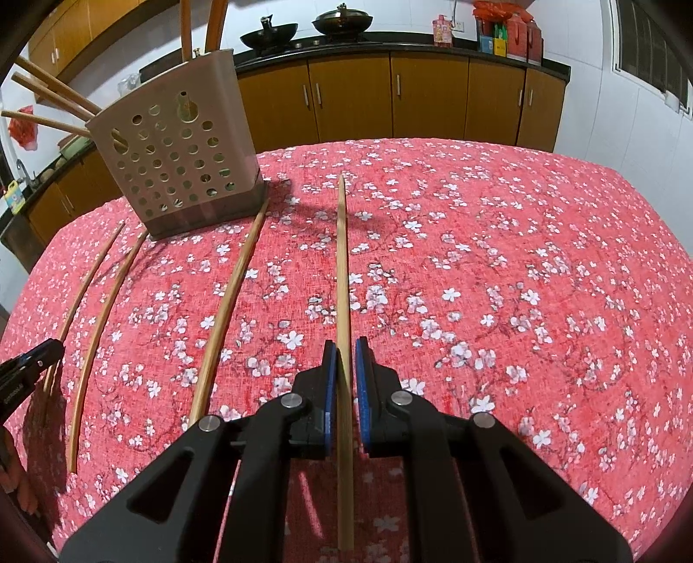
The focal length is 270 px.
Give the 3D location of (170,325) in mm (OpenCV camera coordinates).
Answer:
(-117, 30, 149)

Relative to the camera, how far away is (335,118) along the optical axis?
3.729ft

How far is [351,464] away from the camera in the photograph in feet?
0.313

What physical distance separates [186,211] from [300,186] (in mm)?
110

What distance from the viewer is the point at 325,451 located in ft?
0.211

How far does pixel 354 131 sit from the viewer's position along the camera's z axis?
1198 mm

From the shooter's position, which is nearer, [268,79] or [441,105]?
[268,79]

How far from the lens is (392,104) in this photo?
42.97 inches

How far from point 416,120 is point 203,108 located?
4.359 feet

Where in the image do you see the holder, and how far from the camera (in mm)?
(181, 160), 167 mm

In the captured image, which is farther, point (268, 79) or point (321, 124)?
point (321, 124)

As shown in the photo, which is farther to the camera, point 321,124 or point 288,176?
point 321,124

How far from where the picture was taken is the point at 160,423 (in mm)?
107

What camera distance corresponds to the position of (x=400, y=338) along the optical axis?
0.134m

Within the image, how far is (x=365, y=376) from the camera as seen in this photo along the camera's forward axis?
9.2 cm

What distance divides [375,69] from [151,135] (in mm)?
1222

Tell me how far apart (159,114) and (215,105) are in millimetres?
46

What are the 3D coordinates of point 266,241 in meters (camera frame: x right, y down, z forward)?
(-0.060, -0.030, 0.193)
